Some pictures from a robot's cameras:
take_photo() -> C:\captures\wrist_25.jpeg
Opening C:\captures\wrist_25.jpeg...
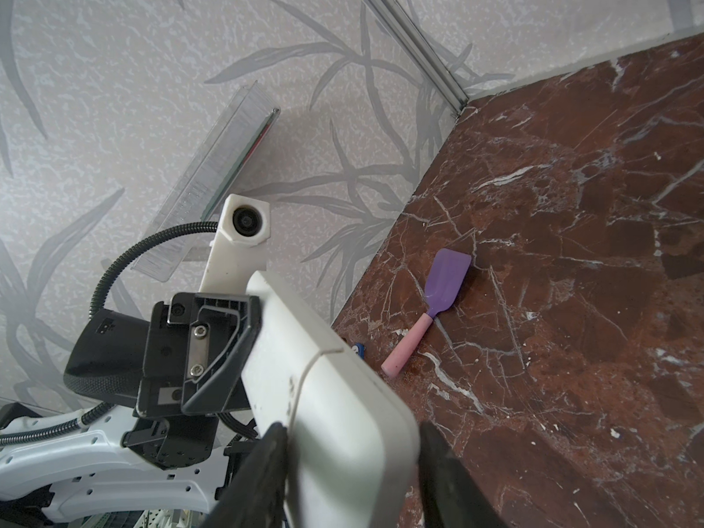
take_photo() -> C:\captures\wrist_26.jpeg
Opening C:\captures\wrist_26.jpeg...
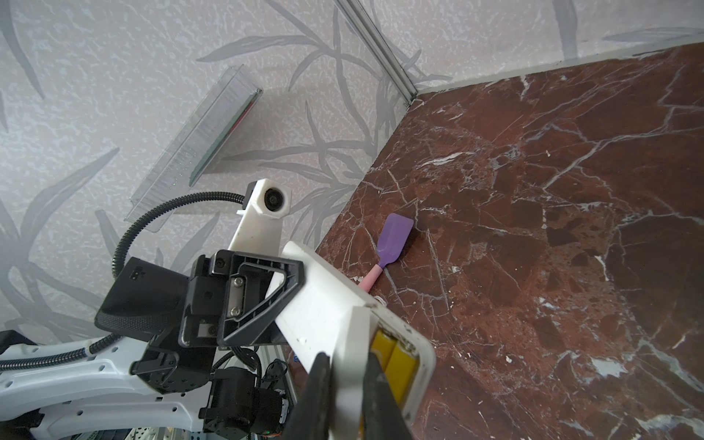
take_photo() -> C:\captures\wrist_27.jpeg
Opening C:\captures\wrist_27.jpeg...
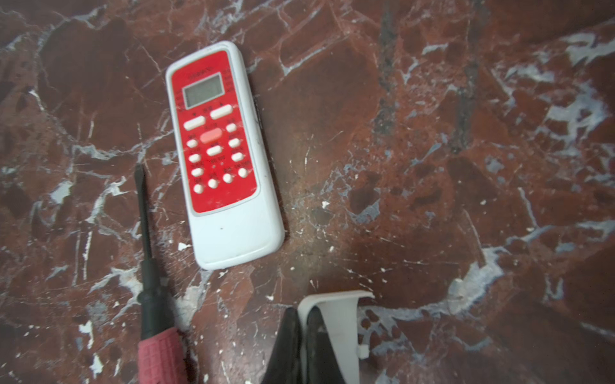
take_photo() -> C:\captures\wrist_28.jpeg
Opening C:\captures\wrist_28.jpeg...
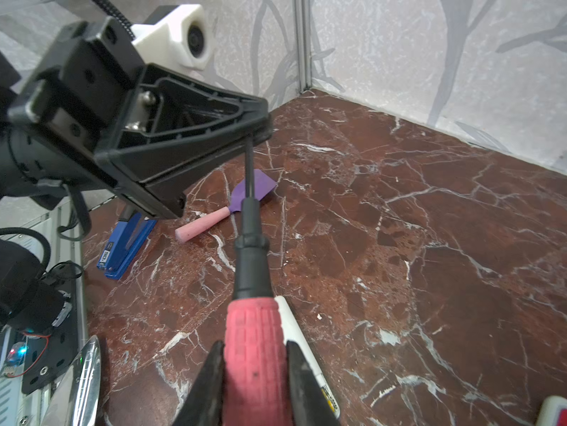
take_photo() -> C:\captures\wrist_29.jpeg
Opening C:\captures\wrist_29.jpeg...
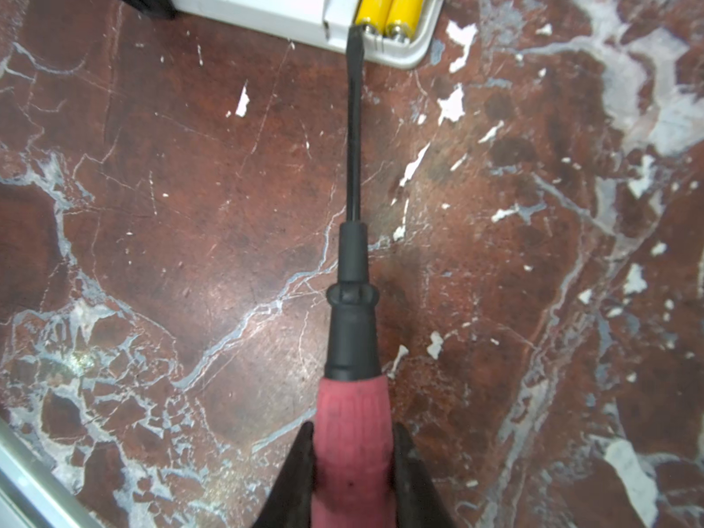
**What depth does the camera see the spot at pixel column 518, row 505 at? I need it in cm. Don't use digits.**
Ten centimetres.

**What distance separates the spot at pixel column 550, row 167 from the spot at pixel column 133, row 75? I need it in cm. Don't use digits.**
Seventeen centimetres.

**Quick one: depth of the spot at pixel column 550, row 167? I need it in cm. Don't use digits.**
Ten centimetres.

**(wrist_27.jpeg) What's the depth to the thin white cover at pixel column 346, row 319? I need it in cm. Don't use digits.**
Ten centimetres.

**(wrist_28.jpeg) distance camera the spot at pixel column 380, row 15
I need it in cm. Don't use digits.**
Fifty-four centimetres.

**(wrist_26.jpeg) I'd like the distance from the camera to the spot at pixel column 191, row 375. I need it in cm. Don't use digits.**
Twenty-six centimetres.

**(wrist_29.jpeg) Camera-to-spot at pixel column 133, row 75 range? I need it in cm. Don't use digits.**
Thirteen centimetres.

